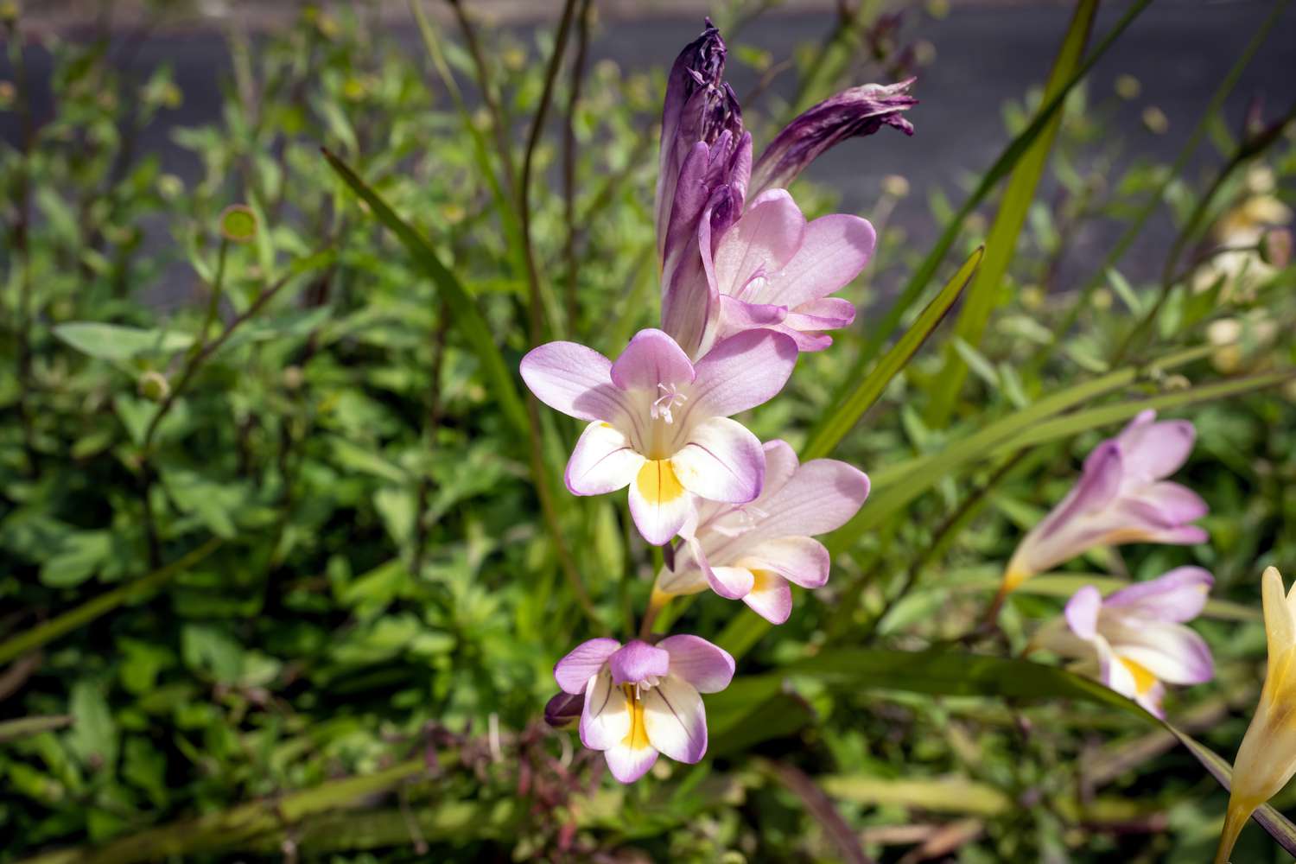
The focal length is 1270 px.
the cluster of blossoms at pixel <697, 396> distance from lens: 16 cm
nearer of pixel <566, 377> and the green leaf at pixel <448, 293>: pixel <566, 377>
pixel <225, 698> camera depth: 25 cm
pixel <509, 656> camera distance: 24 cm
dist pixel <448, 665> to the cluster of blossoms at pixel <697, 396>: 11 cm
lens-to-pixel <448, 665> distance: 25 cm
